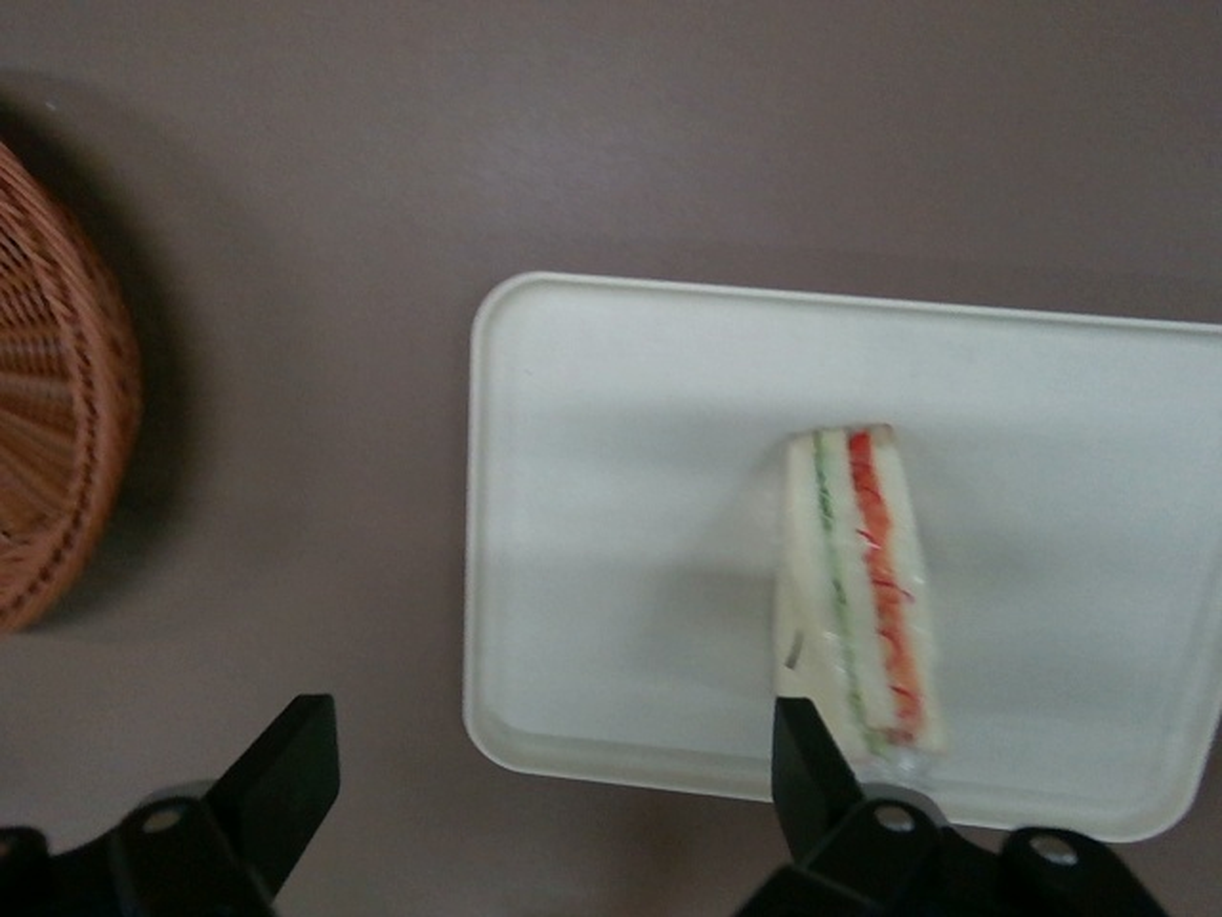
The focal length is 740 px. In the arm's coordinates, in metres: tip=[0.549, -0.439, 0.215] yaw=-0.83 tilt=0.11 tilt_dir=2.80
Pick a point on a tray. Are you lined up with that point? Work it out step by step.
Tray: at (611, 535)
Going straight down, the gripper lands at: (631, 481)
Offset right in the picture: about -0.010 m
Offset up in the picture: about -0.029 m
Picture right, in the arm's axes = (cos(yaw), sin(yaw)) = (cos(-0.83), sin(-0.83)) = (0.675, -0.738)
Picture up, in the arm's axes = (-sin(yaw), cos(yaw)) = (0.738, 0.675)
Move = offset right * picture right + offset up * picture up = -0.010 * (0.675, -0.738) + (-0.029) * (0.738, 0.675) = (-0.028, -0.012) m
New position = tip + move = (0.549, -0.439) + (-0.028, -0.012) = (0.521, -0.451) m
Distance to move = sqrt((-0.028)^2 + (-0.012)^2) = 0.030 m
Lined up (within 0.02 m)? 0.030 >= 0.02, so no
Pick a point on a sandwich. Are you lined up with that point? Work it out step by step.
Sandwich: at (863, 595)
Going straight down, the gripper lands at: (631, 481)
Offset right in the picture: about 0.100 m
Offset up in the picture: about -0.031 m
Picture right, in the arm's axes = (cos(yaw), sin(yaw)) = (cos(-0.83), sin(-0.83)) = (0.675, -0.738)
Picture up, in the arm's axes = (-sin(yaw), cos(yaw)) = (0.738, 0.675)
Move = offset right * picture right + offset up * picture up = 0.100 * (0.675, -0.738) + (-0.031) * (0.738, 0.675) = (0.045, -0.095) m
New position = tip + move = (0.549, -0.439) + (0.045, -0.095) = (0.594, -0.534) m
Distance to move = sqrt(0.045^2 + (-0.095)^2) = 0.105 m
Lined up (within 0.02 m)? 0.105 >= 0.02, so no
